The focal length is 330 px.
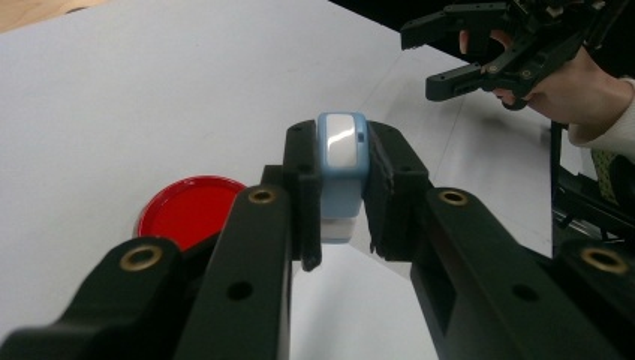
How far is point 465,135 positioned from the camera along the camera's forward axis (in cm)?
34.1

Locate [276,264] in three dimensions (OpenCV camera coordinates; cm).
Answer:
(-0.7, 1.5, 5.9)

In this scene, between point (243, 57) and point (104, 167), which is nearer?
point (104, 167)

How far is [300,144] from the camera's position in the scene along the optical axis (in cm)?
10.0

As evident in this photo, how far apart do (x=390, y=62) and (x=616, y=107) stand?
8.92 inches

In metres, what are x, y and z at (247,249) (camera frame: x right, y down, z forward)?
(-0.013, 0.013, 0.062)

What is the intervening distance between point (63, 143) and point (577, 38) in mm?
381

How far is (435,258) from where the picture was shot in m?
0.078

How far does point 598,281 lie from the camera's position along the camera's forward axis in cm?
5.7

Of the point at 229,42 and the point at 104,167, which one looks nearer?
the point at 104,167

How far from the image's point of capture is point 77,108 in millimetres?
250

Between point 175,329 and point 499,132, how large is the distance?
1.266 feet

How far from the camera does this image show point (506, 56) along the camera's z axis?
24.6 centimetres

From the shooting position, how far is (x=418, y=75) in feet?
1.305

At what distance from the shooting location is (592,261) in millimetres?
62

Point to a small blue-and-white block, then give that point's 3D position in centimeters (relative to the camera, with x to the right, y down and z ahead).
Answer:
(342,168), at (0.8, -0.3, 10.1)

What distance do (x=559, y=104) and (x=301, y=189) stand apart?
12.47 inches
